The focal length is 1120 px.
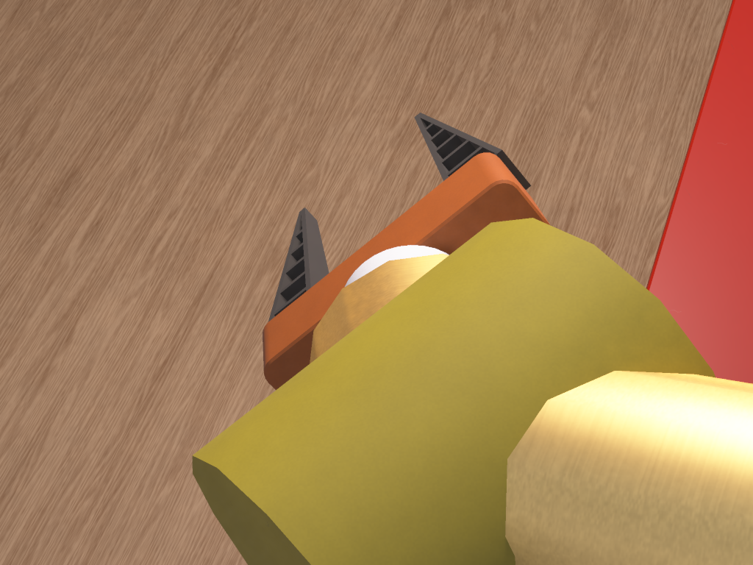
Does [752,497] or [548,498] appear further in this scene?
[548,498]

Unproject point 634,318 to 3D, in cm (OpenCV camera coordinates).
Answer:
(6.7, 0.9, 29.0)

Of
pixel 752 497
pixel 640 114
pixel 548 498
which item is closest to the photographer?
pixel 752 497

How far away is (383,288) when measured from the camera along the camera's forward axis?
1.157 feet

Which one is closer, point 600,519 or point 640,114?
point 600,519

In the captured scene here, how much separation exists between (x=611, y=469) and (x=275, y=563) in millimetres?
96

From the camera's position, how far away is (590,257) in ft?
0.982

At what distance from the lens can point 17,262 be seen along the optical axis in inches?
78.49

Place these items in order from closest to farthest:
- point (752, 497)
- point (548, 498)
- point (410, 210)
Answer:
point (752, 497)
point (548, 498)
point (410, 210)

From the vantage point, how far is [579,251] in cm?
30.1

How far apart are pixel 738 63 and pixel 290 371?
0.791m

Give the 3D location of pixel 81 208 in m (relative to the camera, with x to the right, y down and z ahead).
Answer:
(-0.540, -0.135, 2.054)

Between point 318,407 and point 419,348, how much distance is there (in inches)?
1.19

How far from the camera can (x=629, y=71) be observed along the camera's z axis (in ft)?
7.278

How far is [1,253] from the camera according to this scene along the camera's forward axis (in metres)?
2.004

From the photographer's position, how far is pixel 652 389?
27.4 centimetres

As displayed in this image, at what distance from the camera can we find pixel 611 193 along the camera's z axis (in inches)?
81.23

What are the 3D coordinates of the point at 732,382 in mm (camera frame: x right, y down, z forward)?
(90, 25, 283)

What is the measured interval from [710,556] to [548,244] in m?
0.099

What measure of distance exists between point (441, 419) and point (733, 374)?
685mm

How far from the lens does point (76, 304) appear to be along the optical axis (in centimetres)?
194.7

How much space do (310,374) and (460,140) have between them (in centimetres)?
22.0

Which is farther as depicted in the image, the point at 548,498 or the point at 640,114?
the point at 640,114
